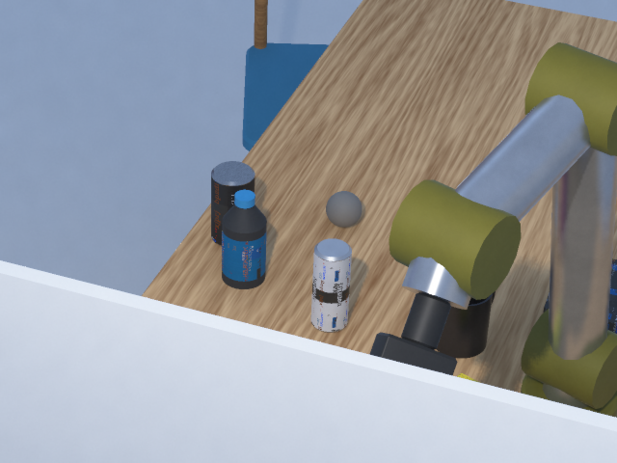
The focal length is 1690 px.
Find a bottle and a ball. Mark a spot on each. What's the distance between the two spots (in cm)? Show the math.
Bottle: pixel (244, 243), depth: about 245.5 cm
Ball: pixel (343, 208), depth: about 260.7 cm
Difference across the image: about 15.7 cm
Depth difference = 260.7 - 245.5 = 15.2 cm
Straight-line distance = sqrt(difference across the image^2 + depth difference^2) = sqrt(15.7^2 + 15.2^2) = 21.9 cm
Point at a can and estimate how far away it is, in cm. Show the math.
Pixel: (331, 285)
Edges: (329, 332), (333, 238)
Span in pixels = sqrt((333 - 329)^2 + (332 - 238)^2) = 94 px
Real span: about 13.9 cm
Depth = focal length * real span / span in pixels = 1690 * 13.9 / 94 = 249.9 cm
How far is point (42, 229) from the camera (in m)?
3.85
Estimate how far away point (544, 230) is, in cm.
265.9
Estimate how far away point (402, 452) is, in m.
1.72
